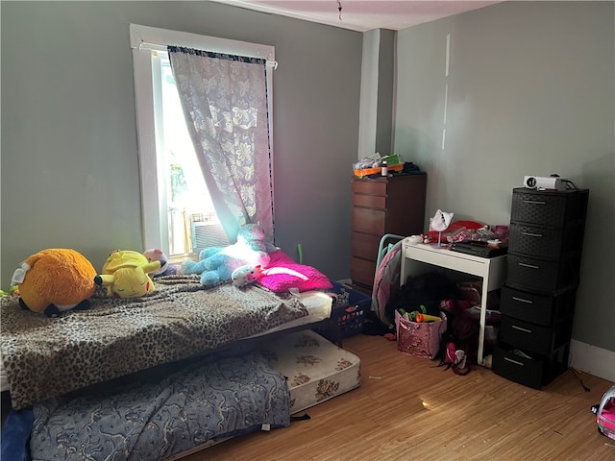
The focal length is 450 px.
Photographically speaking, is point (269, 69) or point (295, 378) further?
point (269, 69)

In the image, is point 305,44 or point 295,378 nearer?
point 295,378

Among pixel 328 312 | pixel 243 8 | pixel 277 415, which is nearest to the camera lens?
pixel 277 415

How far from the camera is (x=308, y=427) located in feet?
7.38

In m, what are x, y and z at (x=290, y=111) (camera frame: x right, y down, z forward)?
(-0.13, -0.94, 3.56)

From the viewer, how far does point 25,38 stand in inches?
98.8

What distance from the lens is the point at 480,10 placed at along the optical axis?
316 cm

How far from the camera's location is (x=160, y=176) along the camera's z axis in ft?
10.1

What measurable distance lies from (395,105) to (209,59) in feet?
5.42

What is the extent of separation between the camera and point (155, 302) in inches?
99.5

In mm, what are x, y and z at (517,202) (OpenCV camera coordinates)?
(1215, -164, 2596)

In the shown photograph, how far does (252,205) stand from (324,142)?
0.89 m

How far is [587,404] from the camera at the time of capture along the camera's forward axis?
244cm

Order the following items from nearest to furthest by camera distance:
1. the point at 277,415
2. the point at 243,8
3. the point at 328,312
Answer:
the point at 277,415, the point at 328,312, the point at 243,8

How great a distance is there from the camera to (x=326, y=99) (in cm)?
374

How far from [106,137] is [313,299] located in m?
1.65

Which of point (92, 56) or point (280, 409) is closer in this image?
point (280, 409)

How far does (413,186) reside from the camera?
141 inches

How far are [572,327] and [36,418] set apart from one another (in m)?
2.96

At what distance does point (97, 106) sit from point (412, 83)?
7.88 feet

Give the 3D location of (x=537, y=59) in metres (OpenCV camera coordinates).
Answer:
(1.48, -1.10, 2.88)

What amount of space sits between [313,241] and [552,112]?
1999mm

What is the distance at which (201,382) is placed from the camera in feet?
7.34
